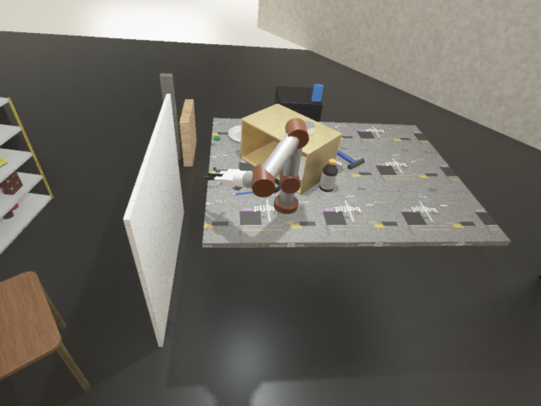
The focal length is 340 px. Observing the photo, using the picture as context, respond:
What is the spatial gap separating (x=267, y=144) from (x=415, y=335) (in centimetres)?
137.3

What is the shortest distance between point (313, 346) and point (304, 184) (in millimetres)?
916

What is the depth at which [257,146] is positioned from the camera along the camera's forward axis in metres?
1.79

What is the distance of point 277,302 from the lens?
6.650 feet

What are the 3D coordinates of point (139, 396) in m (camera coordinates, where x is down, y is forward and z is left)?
(0.904, 1.587, 0.612)

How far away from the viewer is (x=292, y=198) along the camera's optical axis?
143.2 centimetres

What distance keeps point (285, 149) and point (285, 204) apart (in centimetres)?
31.6

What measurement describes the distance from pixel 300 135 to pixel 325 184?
0.41 m

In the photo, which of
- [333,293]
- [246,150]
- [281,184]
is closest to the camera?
[281,184]

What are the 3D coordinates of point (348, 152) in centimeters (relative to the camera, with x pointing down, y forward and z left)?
(-27.8, 187.3, -43.2)

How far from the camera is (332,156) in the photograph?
1.61 metres

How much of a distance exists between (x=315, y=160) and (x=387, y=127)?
892 millimetres

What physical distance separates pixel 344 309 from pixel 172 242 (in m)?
1.11

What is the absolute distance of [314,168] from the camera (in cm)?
153.0

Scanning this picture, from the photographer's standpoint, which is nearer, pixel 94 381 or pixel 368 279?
pixel 94 381

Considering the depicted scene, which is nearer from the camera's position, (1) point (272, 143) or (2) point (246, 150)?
(2) point (246, 150)

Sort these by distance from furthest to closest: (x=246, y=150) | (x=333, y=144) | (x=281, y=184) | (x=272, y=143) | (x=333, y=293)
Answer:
(x=333, y=293) → (x=272, y=143) → (x=246, y=150) → (x=333, y=144) → (x=281, y=184)

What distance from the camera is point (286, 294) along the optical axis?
2.07 m

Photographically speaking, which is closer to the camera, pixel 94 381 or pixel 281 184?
pixel 281 184

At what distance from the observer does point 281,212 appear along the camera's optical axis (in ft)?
4.74

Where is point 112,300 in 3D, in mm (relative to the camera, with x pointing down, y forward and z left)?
(560, 1945, 905)

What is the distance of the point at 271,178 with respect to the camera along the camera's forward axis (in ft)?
3.72

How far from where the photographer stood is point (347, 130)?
2063 millimetres
